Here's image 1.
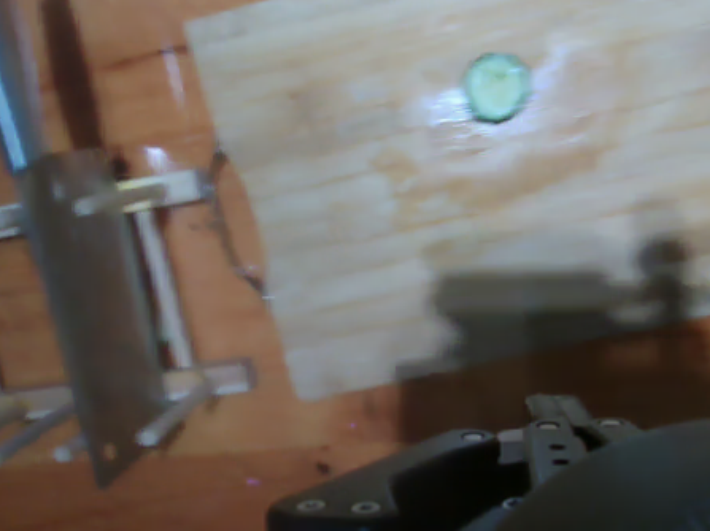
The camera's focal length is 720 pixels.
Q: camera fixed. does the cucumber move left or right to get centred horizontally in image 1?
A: left
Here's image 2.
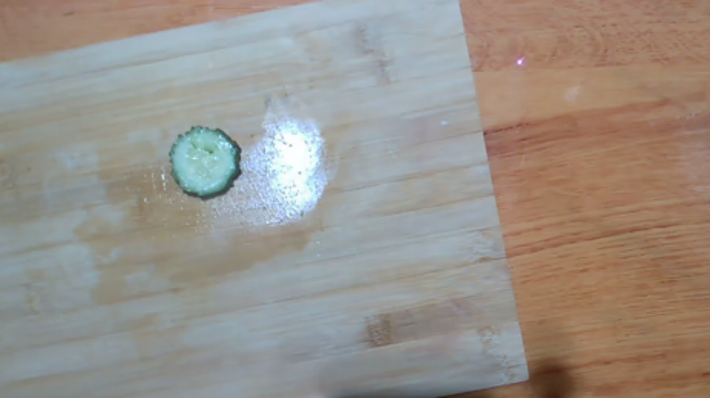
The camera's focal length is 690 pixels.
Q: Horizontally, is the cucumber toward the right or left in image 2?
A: left
